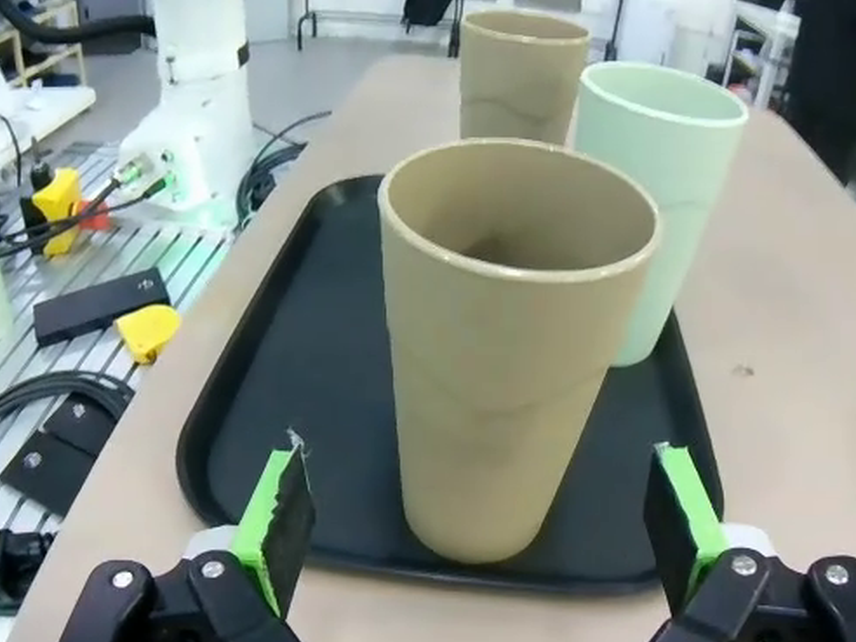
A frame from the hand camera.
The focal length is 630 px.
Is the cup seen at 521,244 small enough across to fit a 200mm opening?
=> yes
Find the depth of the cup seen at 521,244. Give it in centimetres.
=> about 23.8cm
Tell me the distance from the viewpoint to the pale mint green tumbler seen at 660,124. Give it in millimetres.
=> about 262mm
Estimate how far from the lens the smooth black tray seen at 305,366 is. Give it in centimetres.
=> about 34.4cm
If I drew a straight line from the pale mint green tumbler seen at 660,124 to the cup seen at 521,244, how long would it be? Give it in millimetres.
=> about 88mm
